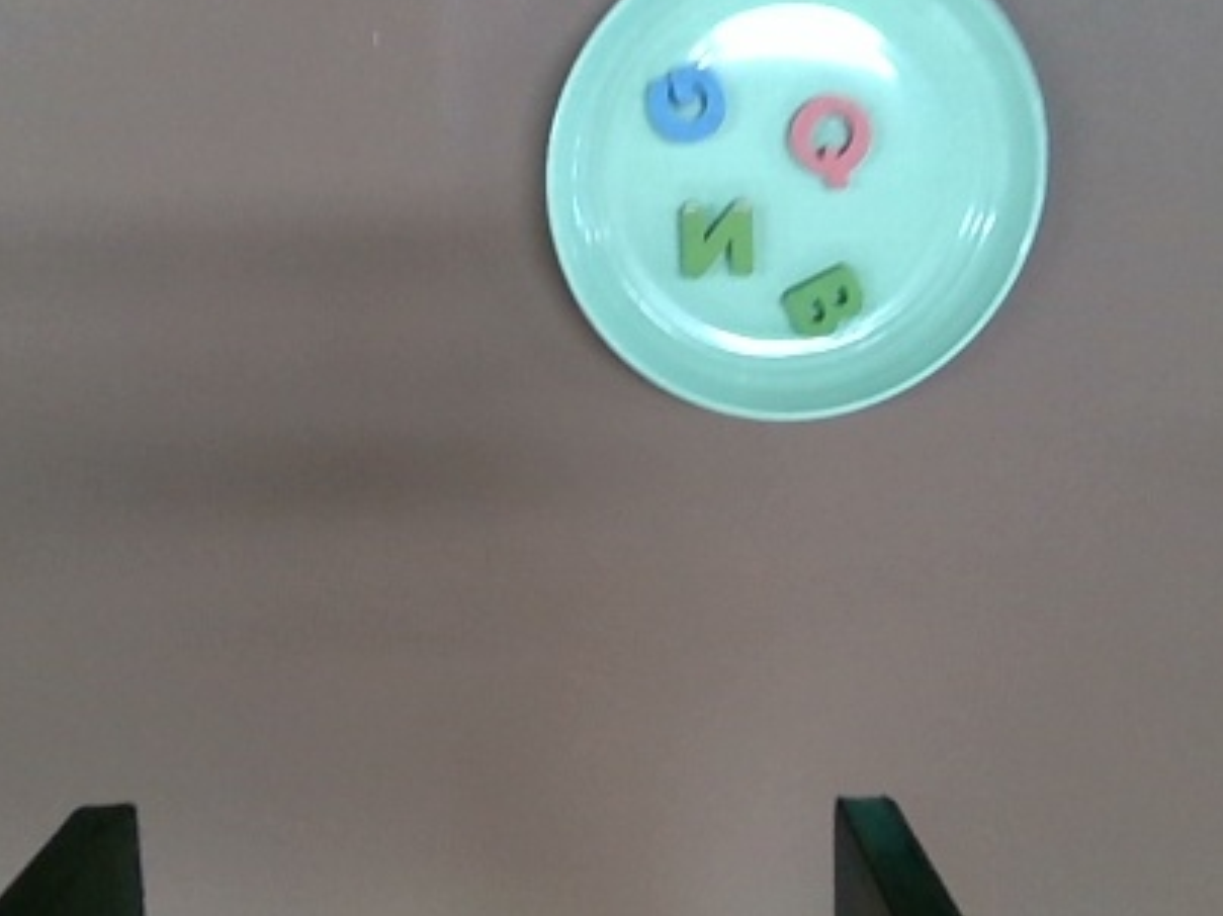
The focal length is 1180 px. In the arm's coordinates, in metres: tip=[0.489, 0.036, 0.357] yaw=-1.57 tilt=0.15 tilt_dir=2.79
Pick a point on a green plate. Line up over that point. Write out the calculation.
Green plate: at (796, 162)
Where the gripper would land: (575, 318)
Gap right in the image ~ 0.092 m
Gap up in the image ~ 0.067 m
Image right, in the arm's axes = (cos(yaw), sin(yaw)) = (cos(-1.57), sin(-1.57)) = (0.001, -1.000)
Image up, in the arm's axes = (-sin(yaw), cos(yaw)) = (1.000, 0.001)
Move = gap right * image right + gap up * image up = 0.092 * (0.001, -1.000) + 0.067 * (1.000, 0.001) = (0.067, -0.092) m
Goal = tip + move = (0.489, 0.036) + (0.067, -0.092) = (0.556, -0.056) m
Distance to move = sqrt(0.067**2 + (-0.092)**2) = 0.114 m
Lined up already (within 0.02 m)? 0.114 >= 0.02, so no
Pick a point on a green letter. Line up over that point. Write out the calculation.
Green letter: at (817, 304)
Where the gripper would land: (575, 318)
Gap right in the image ~ 0.103 m
Gap up in the image ~ 0.007 m
Image right, in the arm's axes = (cos(yaw), sin(yaw)) = (cos(-1.57), sin(-1.57)) = (0.001, -1.000)
Image up, in the arm's axes = (-sin(yaw), cos(yaw)) = (1.000, 0.001)
Move = gap right * image right + gap up * image up = 0.103 * (0.001, -1.000) + 0.007 * (1.000, 0.001) = (0.007, -0.103) m
Goal = tip + move = (0.489, 0.036) + (0.007, -0.103) = (0.496, -0.067) m
Distance to move = sqrt(0.007**2 + (-0.103)**2) = 0.103 m
Lined up already (within 0.02 m)? 0.103 >= 0.02, so no
